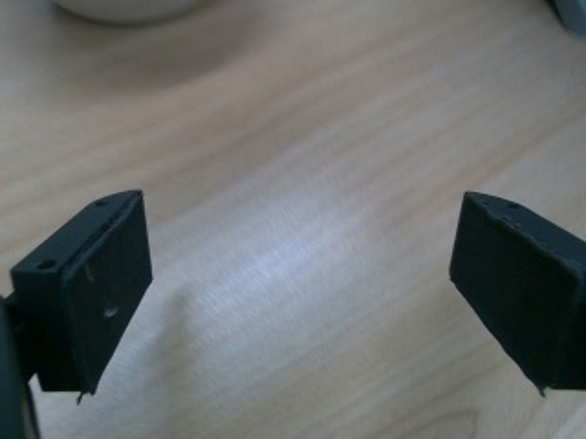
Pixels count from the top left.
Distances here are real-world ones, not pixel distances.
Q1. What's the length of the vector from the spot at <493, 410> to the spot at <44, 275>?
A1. 121 mm.

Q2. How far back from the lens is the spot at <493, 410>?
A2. 116 mm.

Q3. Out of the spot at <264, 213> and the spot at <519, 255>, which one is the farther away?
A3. The spot at <264, 213>.

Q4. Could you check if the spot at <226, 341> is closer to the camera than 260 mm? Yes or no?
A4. Yes.

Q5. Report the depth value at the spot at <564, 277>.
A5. 67 mm.

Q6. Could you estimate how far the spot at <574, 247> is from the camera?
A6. 70 mm.

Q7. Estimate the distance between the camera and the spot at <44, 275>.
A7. 63 mm.

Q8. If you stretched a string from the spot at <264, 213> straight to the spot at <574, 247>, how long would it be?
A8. 90 mm.

